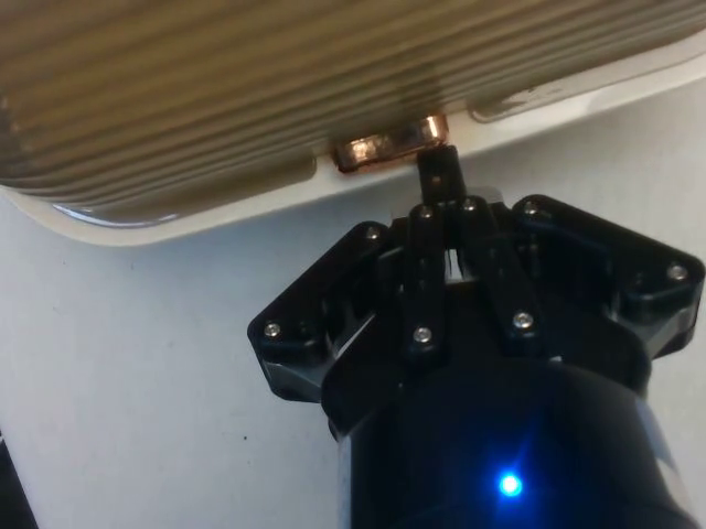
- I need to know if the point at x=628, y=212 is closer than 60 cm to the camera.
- Yes
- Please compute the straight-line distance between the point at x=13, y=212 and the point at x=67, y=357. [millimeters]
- 104 mm
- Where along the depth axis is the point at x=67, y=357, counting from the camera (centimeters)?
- 46 cm
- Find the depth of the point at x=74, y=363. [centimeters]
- 46 cm
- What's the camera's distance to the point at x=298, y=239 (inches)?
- 17 in
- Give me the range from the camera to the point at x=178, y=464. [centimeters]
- 46 cm
